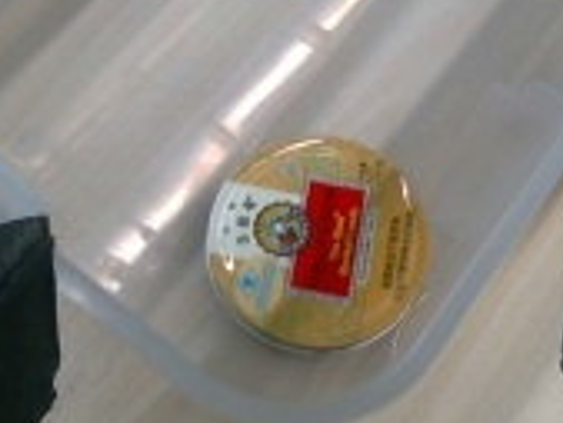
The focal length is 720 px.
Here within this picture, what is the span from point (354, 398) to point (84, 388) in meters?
0.089

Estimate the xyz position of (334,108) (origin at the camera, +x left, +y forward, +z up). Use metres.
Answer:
(-0.020, 0.272, 0.039)

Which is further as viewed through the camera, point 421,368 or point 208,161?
point 208,161

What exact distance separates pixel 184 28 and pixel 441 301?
14.2 centimetres

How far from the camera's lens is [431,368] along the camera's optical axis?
0.790 ft

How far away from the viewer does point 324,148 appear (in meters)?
0.239

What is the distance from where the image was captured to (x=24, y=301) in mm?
84

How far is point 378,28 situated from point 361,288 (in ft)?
0.373

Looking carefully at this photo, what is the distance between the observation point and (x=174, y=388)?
236 millimetres

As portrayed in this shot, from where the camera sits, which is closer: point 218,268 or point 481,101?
point 218,268

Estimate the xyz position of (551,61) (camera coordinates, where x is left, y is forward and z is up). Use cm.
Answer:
(-10.3, 28.2, 5.8)

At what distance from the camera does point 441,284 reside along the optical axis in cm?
25.0

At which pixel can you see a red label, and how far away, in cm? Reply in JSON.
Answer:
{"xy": [318, 244], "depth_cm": 22.8}

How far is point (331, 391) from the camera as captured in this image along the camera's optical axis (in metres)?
0.237

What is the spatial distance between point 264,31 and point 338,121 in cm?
4.8

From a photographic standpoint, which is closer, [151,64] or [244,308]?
[244,308]

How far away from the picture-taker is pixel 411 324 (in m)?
0.245

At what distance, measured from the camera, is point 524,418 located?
0.236m
